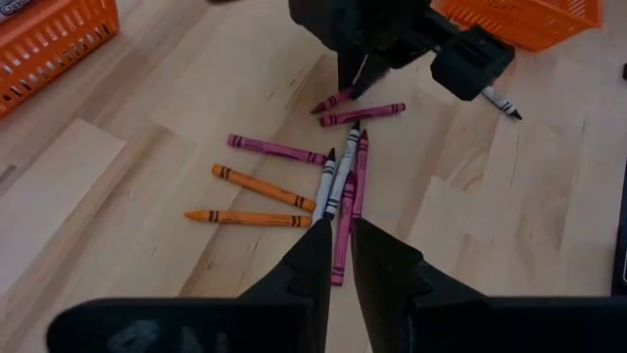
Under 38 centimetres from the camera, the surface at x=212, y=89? yes
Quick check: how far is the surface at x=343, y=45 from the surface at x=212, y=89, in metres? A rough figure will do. approximately 0.14 metres
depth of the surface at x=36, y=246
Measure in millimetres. approximately 209 millimetres
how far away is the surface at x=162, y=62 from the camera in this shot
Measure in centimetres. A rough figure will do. approximately 26 centimetres
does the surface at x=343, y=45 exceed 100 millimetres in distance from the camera yes
